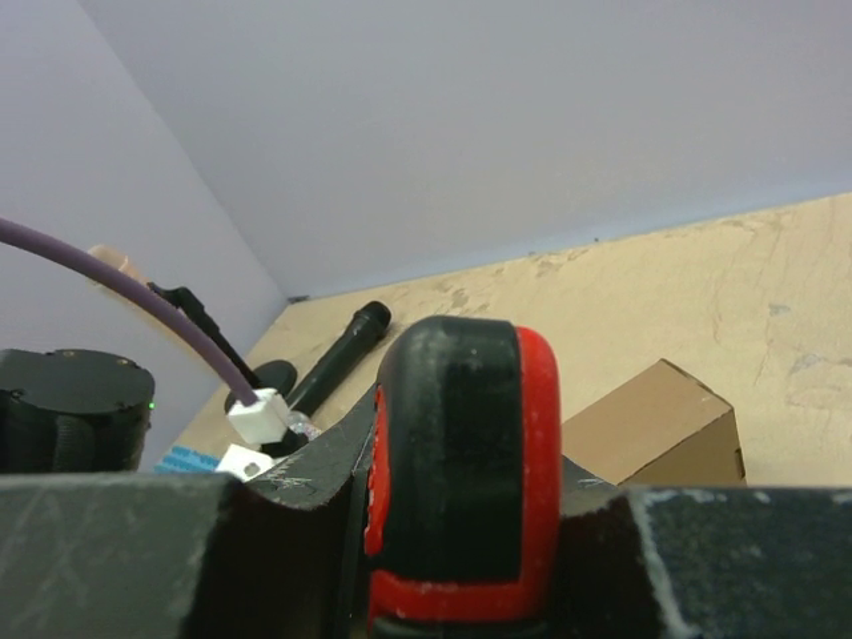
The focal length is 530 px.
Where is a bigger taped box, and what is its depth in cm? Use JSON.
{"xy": [660, 431], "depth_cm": 29.9}
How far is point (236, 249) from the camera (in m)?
0.95
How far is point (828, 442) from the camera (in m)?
0.35
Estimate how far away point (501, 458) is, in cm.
6.1
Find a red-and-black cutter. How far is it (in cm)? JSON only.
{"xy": [466, 479], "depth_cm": 6.0}
